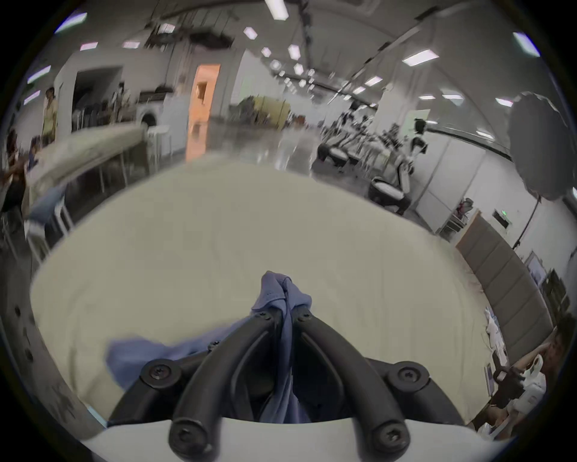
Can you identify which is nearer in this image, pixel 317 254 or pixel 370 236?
pixel 317 254

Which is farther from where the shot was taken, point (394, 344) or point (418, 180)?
point (418, 180)

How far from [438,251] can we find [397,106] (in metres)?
6.016

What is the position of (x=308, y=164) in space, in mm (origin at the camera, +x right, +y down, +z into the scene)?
(417, -1418, 3424)

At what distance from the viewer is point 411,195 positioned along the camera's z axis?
3178mm

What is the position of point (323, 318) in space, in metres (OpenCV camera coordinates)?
(0.070, 0.174, 0.308)

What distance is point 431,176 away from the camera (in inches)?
100.39

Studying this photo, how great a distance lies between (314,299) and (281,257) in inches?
5.08

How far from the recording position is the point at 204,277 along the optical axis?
0.306 metres

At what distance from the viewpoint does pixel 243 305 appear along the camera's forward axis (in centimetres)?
28.8

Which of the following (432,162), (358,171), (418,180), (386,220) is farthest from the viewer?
(358,171)

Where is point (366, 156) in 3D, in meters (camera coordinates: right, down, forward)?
(2.020, -1.961, 3.875)

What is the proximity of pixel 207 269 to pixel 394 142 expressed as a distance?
256.1 cm

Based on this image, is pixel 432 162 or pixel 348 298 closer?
pixel 348 298

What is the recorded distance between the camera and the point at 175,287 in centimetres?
26.7

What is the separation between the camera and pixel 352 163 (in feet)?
14.799

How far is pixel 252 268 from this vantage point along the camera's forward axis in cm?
36.2

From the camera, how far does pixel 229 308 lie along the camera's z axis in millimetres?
275

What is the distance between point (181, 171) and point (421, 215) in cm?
378.3

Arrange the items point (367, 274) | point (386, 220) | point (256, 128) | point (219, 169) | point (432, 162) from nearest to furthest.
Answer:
point (367, 274) → point (219, 169) → point (386, 220) → point (432, 162) → point (256, 128)

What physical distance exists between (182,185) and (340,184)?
2.741 m

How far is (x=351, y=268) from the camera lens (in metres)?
0.450

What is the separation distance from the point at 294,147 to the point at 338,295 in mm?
5046
